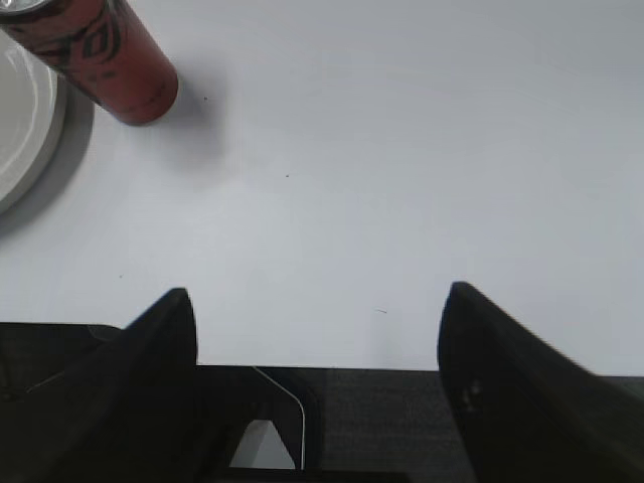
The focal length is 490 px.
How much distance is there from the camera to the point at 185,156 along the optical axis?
0.346 metres

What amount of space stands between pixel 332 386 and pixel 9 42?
3.151ft

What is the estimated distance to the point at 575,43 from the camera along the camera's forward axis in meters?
0.352

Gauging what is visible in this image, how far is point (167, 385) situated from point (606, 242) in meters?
0.315

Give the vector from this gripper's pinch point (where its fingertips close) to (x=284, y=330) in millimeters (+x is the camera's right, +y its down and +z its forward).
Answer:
(-25, 45, 202)

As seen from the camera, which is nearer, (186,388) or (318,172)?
(186,388)

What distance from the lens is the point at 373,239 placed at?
33.2 centimetres

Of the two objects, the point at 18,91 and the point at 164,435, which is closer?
the point at 164,435

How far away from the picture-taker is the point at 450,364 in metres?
0.115

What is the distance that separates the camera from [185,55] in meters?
0.359

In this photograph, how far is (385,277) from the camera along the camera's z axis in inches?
12.90

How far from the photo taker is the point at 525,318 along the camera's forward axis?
32.1 centimetres

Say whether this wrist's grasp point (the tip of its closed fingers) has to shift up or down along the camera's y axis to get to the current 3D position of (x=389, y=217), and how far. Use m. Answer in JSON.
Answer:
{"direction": "up", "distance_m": 0.029}

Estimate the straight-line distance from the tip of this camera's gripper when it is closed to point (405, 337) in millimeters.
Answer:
212

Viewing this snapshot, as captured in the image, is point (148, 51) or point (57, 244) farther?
point (57, 244)

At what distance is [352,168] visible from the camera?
341 mm

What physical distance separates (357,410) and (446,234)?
0.898m

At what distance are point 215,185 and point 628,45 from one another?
306 millimetres

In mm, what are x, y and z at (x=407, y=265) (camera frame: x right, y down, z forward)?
(55, 28, 329)

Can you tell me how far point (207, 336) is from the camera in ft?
1.062

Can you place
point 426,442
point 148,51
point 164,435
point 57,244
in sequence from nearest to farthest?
point 164,435 → point 148,51 → point 57,244 → point 426,442

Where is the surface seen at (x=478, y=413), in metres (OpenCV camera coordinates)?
(0.031, 0.038, 0.100)

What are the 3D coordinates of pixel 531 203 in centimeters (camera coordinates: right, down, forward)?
(14.0, -1.3, 33.4)

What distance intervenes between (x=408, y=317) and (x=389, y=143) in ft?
0.392

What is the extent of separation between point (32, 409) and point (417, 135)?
0.305m

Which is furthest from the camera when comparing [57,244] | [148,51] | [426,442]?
[426,442]

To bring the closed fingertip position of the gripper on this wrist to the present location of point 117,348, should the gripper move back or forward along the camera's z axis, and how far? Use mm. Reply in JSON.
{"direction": "back", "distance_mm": 31}
